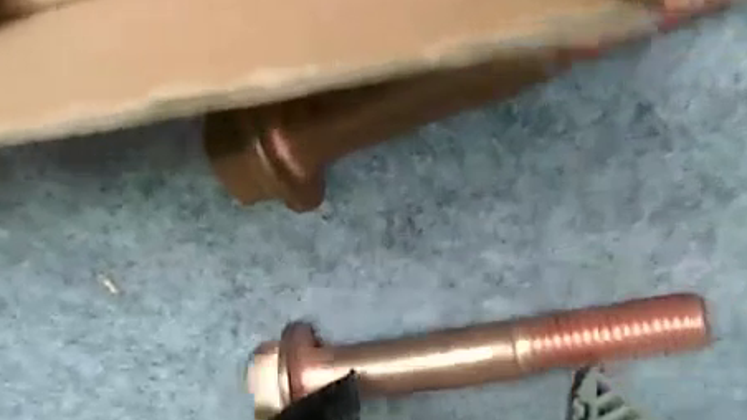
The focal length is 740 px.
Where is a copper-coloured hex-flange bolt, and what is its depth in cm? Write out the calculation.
Position in the image: (293, 366)
Opposite edges: (246, 376), (704, 303)
Size in the image = sqrt((704 - 246)**2 + (376 - 303)**2) = 464 px
Physical size ~ 7.6 cm
Depth = focal length * physical size / size in the image = 740 * 7.6 / 464 = 12.1 cm
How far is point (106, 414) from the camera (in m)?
0.152
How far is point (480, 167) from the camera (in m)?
0.101
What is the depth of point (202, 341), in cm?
13.3
